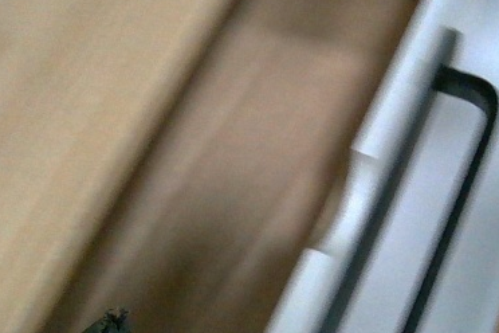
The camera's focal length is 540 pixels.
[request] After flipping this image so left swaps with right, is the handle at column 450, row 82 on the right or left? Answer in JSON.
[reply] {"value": "left"}
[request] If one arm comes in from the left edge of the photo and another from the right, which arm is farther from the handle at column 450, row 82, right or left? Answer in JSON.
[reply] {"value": "left"}
